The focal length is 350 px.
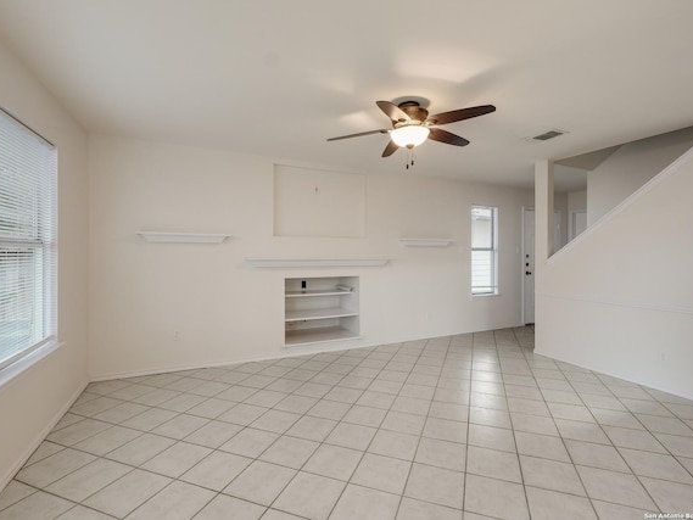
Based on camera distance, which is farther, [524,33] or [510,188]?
[510,188]

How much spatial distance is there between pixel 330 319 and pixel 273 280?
4.59ft

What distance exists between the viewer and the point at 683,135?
3.87m

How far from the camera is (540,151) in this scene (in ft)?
13.2

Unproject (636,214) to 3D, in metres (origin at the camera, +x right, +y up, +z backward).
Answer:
(2.96, 0.46, -3.49)

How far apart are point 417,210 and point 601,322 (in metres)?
2.76

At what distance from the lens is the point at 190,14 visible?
180 centimetres

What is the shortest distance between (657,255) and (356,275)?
333 cm

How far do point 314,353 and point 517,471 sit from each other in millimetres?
2961

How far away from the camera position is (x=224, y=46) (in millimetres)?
2071

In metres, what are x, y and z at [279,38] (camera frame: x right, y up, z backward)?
(-0.37, 1.23, -1.98)

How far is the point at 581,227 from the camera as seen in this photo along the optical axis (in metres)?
6.66

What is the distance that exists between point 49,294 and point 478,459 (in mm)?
3326

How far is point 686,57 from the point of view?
6.81ft

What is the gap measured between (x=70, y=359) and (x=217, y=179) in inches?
88.0

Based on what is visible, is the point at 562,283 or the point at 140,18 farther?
the point at 562,283

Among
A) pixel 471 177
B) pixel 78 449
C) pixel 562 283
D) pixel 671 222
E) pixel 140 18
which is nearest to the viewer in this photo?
pixel 140 18

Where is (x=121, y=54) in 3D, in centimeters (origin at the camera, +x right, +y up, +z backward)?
(-135, 124, -217)

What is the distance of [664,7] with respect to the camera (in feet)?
5.44

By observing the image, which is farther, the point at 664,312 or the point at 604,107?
the point at 664,312

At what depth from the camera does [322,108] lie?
9.51ft

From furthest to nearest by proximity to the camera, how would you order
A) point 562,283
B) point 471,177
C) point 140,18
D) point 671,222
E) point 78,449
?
point 471,177, point 562,283, point 671,222, point 78,449, point 140,18

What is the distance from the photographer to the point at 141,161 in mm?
3817
